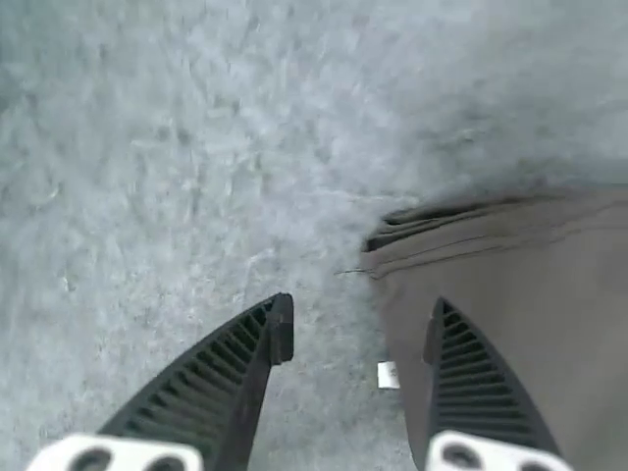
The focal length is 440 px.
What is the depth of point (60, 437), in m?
0.270
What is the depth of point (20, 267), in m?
0.245
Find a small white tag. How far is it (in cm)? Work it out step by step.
Location: (387, 368)
Edges: (388, 361), (388, 388)
Apparent size = 388 - 361 = 27 px
Real size ≈ 1.7 cm
Distance = focal length * real size / apparent size = 440 * 1.7 / 27 = 27.7 cm
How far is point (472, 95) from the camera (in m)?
0.241
